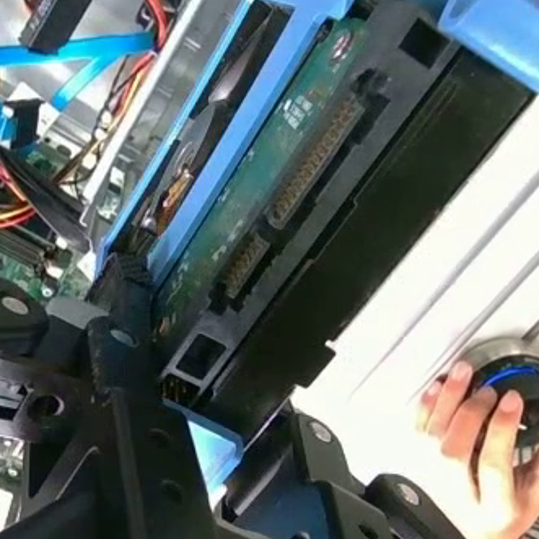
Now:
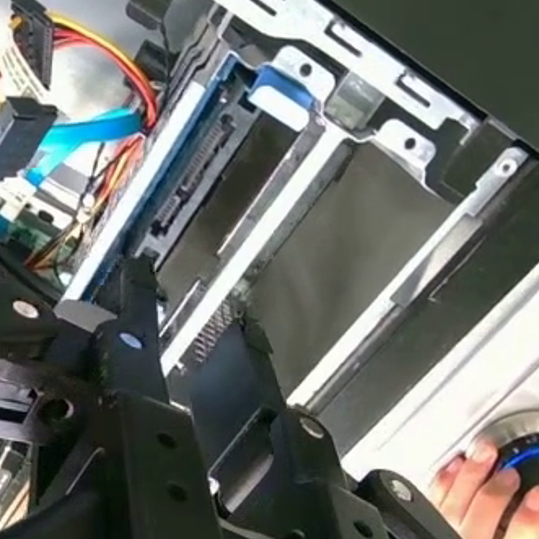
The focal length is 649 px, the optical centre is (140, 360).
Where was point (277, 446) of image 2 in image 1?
on the gripper
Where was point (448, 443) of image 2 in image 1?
[430, 370]
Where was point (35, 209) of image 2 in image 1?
[53, 143]
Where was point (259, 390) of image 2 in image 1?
moved
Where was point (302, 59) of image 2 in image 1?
out of view
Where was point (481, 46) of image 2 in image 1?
out of view
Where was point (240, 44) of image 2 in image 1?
out of view
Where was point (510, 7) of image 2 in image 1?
out of view
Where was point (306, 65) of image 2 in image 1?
out of view
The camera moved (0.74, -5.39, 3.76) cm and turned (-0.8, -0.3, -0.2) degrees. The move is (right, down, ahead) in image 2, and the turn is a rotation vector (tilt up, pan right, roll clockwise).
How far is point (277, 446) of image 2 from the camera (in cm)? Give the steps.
Match in image 1: it moves with the camera, so can't triangulate
Depth ≈ 11.9 cm
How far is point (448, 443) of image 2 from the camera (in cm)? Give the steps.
Match in image 1: (430, 370)
Lens distortion: small
Without the rotation = (430, 370) rotated by (0.8, 0.3, 0.2) degrees = (434, 362)
Parallax in y = 362 - 443 = -81 px
Pixels from centre = 362 - 360 = 2 px
Depth = (focal length × move down - pixels from centre × move ahead) / parallax = (649 × (-5.39) - 2 × 3.76) / (-81) = (-3498.11 - 7.52) / (-81) = -3505.63 / (-81) = 43.3 cm
